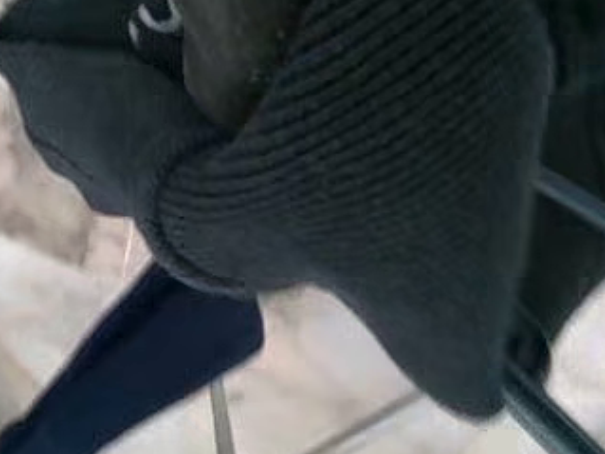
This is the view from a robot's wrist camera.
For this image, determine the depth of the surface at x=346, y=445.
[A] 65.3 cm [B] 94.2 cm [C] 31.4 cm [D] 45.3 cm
[B]

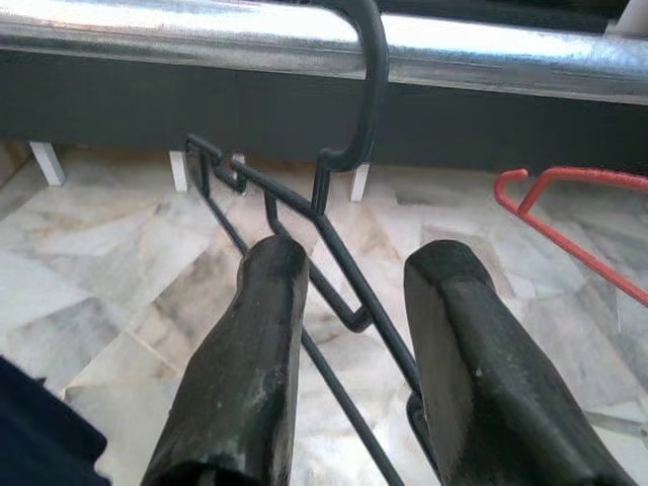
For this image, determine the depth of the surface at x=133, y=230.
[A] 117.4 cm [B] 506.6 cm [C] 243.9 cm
[A]

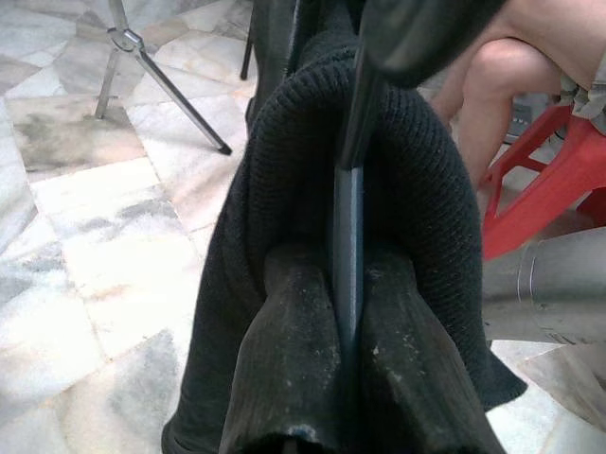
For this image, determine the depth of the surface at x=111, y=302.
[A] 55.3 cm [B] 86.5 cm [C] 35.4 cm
[B]

